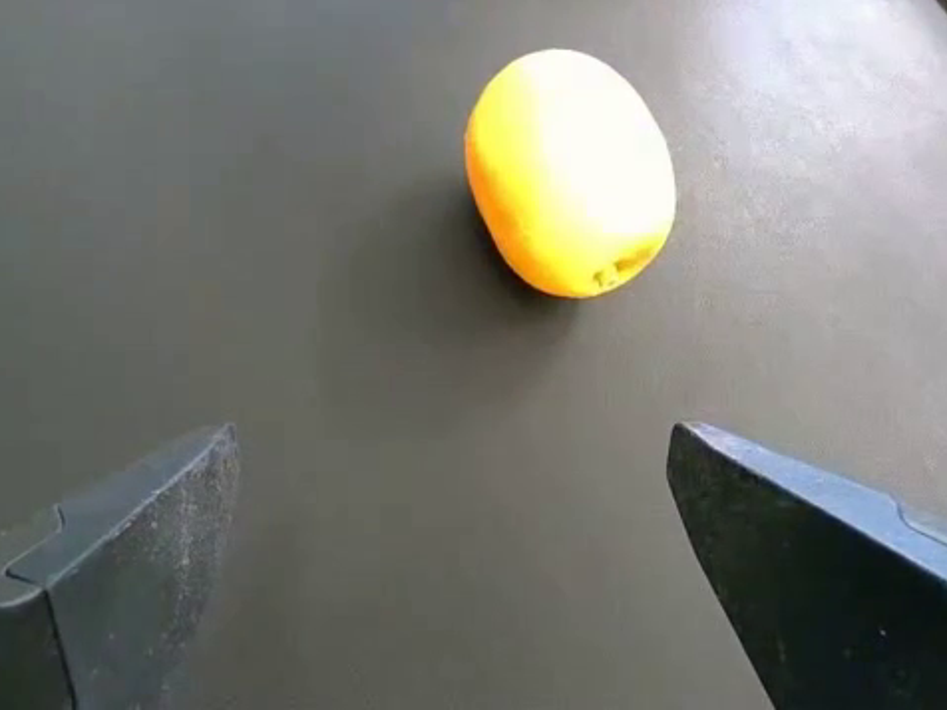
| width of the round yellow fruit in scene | 6 centimeters |
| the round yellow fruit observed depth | 18 centimeters |
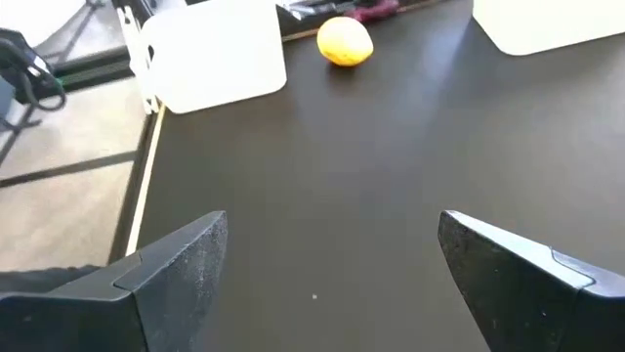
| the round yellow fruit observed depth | 43 centimeters |
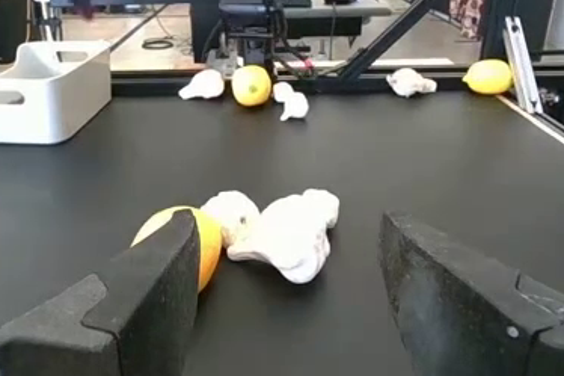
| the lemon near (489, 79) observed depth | 70 centimeters |
